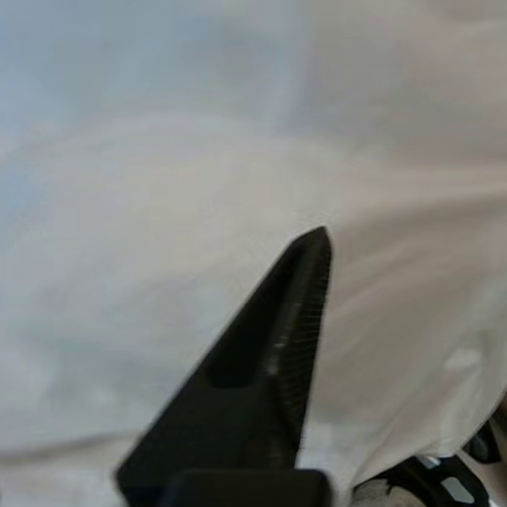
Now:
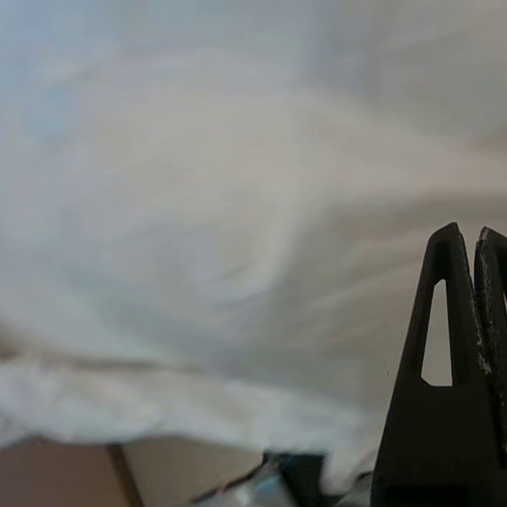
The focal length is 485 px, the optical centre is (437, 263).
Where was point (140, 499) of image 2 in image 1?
out of view
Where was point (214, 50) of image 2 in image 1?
[155, 122]
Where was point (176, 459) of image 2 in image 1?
out of view
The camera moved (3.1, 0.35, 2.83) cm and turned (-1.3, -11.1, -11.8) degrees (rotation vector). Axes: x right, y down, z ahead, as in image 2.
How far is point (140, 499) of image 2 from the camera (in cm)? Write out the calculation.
Match in image 1: out of view, so can't triangulate
Estimated depth ≈ 166.4 cm
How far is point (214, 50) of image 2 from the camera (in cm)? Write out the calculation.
Match in image 1: (155, 122)
Lens distortion: small
Corrected for the turn = (155, 122) rotated by (1.3, 11.1, 11.8) degrees = (299, 80)
Parallax in x = 299 - 214 = 85 px
Pixels from centre = 299 - 437 = -138 px
Depth = (focal length · move right - pixels from centre · move ahead) / parallax = (485 · 3.1 - (-138) · 2.83) / 85 = (1503.5 - (-390.54)) / 85 = 1894.04 / 85 = 22.3 cm
